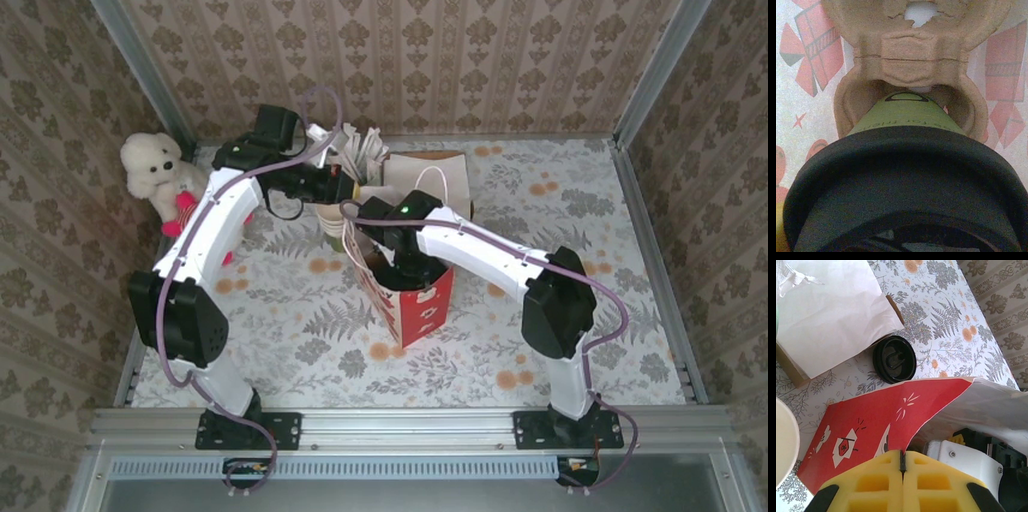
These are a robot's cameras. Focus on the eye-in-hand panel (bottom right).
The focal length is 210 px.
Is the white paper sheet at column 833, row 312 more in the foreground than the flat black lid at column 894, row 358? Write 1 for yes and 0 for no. 1
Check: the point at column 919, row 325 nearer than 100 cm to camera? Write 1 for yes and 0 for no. 1
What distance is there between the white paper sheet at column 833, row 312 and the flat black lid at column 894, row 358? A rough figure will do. I'd say 14 cm.
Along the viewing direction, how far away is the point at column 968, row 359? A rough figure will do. Maybe 57 cm.
